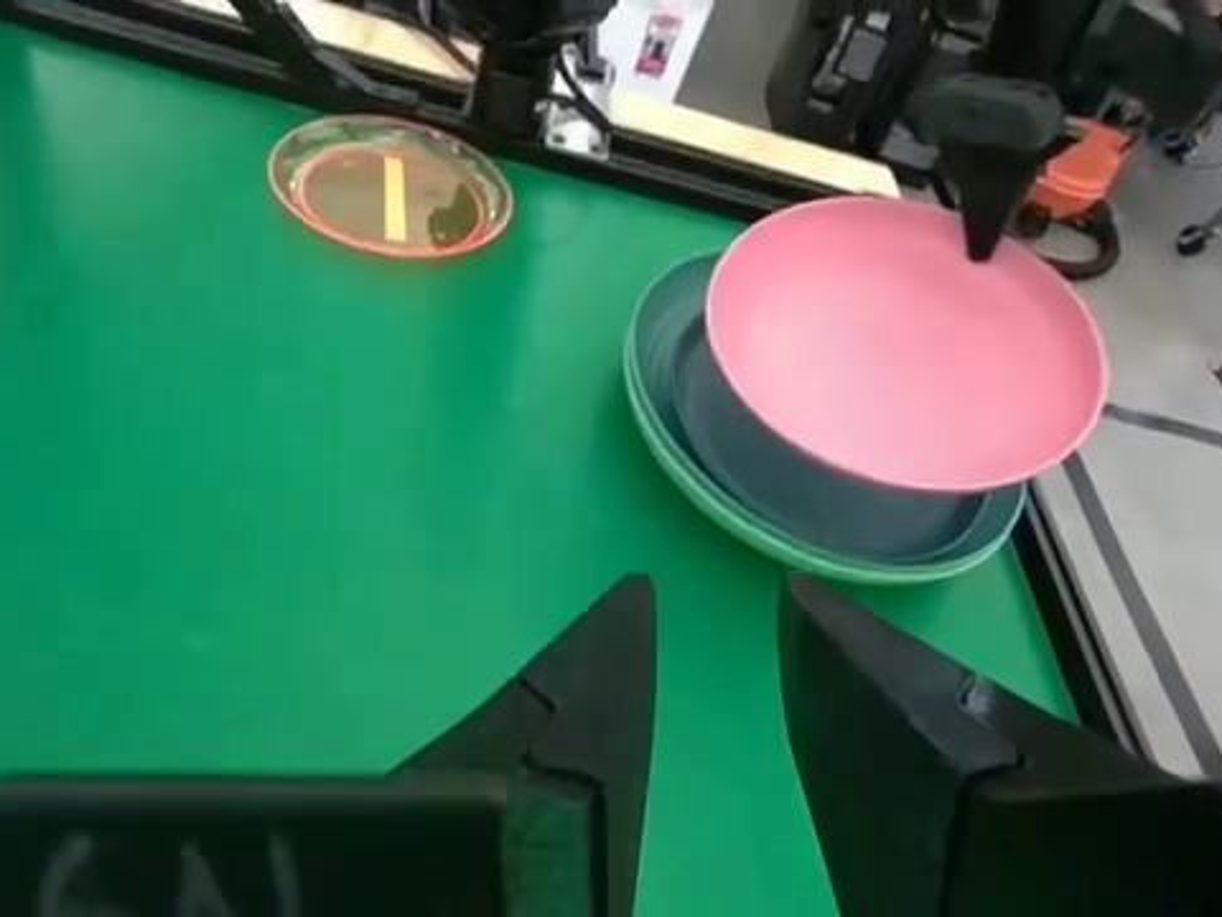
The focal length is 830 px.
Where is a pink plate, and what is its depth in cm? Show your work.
Location: (910, 355)
Opposite edges: (722, 261), (1087, 430)
Span in pixels = sqrt((1087 - 722)**2 + (430 - 261)**2) = 402 px
Physical span ~ 19.4 cm
Distance from the camera = focal length * physical span / span in pixels = 830 * 19.4 / 402 = 40.1 cm
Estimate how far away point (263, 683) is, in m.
0.325
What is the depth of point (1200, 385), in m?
2.592
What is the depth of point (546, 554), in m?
0.405
